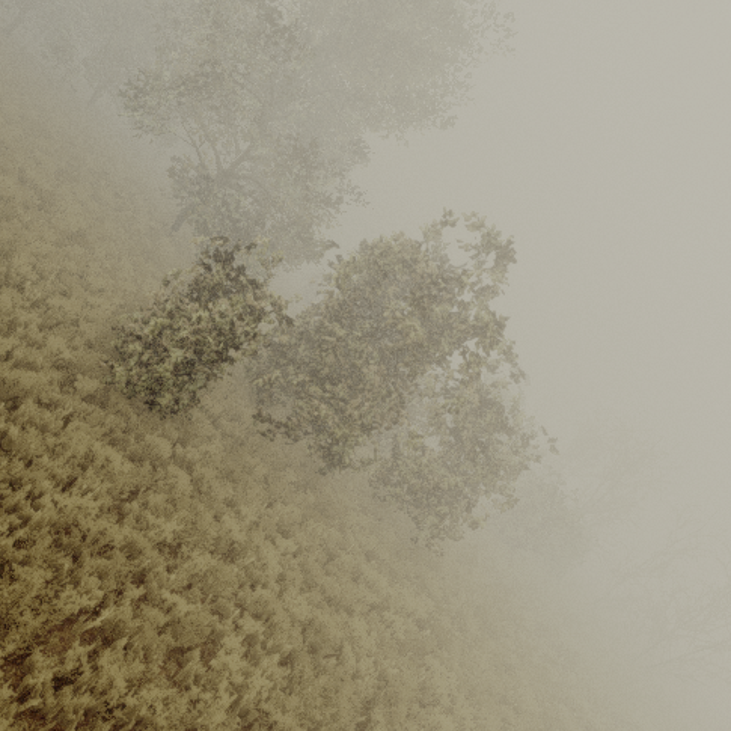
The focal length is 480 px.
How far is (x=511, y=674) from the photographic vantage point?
14079 millimetres

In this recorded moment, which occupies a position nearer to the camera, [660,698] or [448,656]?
[448,656]

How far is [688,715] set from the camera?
92.8 ft

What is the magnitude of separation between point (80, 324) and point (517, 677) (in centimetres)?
1462

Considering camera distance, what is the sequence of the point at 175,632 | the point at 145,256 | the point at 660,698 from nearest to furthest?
the point at 175,632, the point at 145,256, the point at 660,698

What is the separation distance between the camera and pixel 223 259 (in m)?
9.36

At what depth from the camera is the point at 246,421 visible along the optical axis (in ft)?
40.4

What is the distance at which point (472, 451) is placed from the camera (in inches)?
524

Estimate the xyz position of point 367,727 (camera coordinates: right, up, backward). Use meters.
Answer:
(-0.01, -5.90, -7.80)

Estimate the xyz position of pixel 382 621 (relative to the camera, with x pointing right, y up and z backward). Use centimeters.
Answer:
(32, -567, -1065)

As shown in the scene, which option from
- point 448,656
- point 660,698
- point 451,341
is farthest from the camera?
point 660,698

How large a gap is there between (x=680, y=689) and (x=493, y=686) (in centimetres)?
3026

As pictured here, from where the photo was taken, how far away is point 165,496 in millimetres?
7592

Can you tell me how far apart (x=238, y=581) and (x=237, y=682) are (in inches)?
82.1

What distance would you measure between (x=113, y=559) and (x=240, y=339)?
13.3 ft

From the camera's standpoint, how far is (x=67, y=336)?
8.95 meters

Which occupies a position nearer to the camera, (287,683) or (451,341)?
(287,683)

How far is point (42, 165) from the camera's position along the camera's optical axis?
15.7 m

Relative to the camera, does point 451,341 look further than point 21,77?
No

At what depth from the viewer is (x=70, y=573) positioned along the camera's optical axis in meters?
5.58

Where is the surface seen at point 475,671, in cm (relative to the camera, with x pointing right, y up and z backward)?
(266, -757, -1211)
